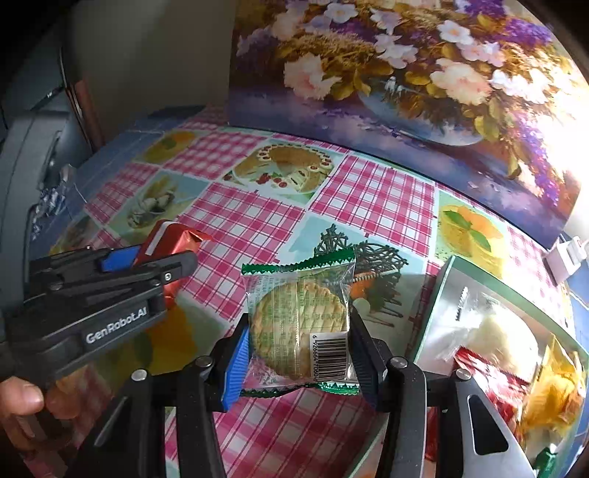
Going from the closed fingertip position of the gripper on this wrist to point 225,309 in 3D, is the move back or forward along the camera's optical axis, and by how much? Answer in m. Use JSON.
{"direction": "forward", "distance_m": 0.037}

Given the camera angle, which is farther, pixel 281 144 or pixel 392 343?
pixel 281 144

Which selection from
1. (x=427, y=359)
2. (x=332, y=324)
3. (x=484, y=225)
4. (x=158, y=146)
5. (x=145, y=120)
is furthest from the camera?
(x=145, y=120)

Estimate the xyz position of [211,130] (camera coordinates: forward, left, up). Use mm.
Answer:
(347, 160, 238)

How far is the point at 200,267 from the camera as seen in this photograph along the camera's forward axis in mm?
187

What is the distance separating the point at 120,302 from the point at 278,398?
112 millimetres

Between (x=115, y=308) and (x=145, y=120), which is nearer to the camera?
(x=115, y=308)

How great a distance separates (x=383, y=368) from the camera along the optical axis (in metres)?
0.071

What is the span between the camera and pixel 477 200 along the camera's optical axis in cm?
23.1

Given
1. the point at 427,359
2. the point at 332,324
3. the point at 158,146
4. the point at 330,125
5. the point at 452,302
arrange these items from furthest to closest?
the point at 158,146, the point at 330,125, the point at 452,302, the point at 427,359, the point at 332,324

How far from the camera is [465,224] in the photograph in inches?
8.28

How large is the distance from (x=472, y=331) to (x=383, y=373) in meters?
0.116

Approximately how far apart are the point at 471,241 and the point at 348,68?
0.263 metres

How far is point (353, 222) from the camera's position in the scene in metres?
0.210

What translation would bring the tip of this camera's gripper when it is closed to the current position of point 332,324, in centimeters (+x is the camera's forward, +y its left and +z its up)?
(-2.2, -1.6, 0.4)

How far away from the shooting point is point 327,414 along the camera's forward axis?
0.122 metres

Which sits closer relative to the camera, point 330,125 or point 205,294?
point 205,294

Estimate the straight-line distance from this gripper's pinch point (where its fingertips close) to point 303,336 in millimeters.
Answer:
27

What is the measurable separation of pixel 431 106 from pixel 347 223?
0.644ft

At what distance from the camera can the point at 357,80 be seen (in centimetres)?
21.9

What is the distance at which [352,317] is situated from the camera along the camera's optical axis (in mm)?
111

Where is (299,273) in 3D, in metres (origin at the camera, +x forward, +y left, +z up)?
(0.119, 0.000, -0.008)

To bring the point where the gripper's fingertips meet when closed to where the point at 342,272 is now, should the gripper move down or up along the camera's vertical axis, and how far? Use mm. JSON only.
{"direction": "up", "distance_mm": 29}

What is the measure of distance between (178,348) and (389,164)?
0.315 metres

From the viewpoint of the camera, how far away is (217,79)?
15.45 inches

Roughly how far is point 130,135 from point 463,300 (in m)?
0.752

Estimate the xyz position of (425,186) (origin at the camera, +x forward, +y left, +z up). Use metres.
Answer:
(0.244, -0.160, 0.091)
